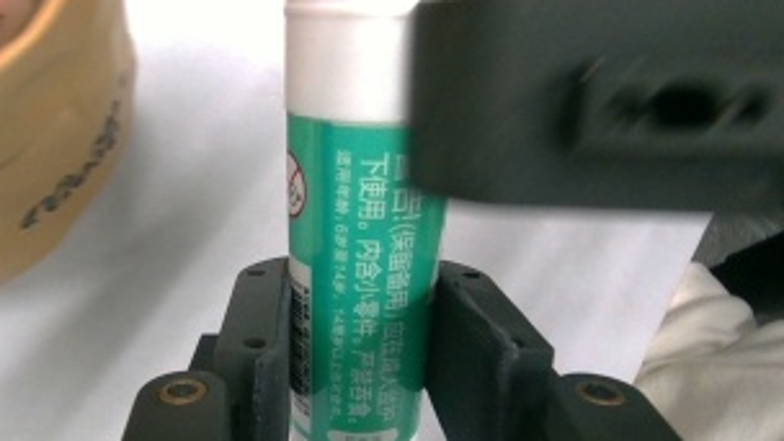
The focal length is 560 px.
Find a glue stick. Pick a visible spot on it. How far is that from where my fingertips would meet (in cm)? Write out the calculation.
Where the fingertips would meet: pixel (370, 311), depth ≈ 11.2 cm
Glue stick: pixel (367, 223), depth ≈ 7.6 cm
Forward = object depth − fingertip depth = 7.6 − 11.2 = -3.6 cm
Right of the fingertips ≈ -0.3 cm
Down from the fingertips ≈ -1.3 cm
Straight-line distance = √(forward² + right² + down²) = √((-3.6)² + (-0.3)² + (-1.3)²) = 3.8 cm
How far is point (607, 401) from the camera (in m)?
0.068
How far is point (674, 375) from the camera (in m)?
0.238
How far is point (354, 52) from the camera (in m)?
0.066
